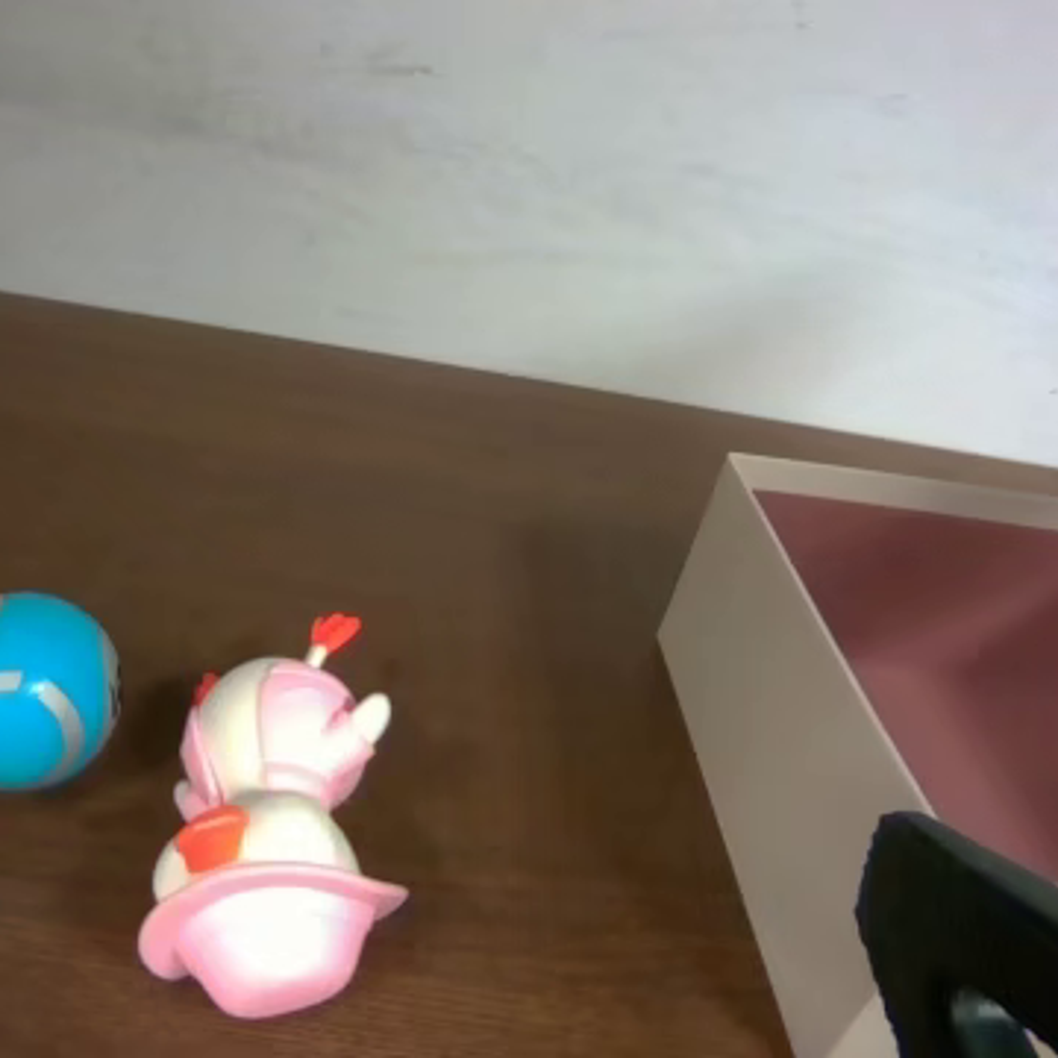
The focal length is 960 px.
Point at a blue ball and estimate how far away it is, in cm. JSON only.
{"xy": [19, 671], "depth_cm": 26.5}
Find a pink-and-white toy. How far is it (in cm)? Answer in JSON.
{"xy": [268, 909], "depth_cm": 22.7}
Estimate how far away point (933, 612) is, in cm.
40.0
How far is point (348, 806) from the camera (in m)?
0.31
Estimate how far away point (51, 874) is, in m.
0.28
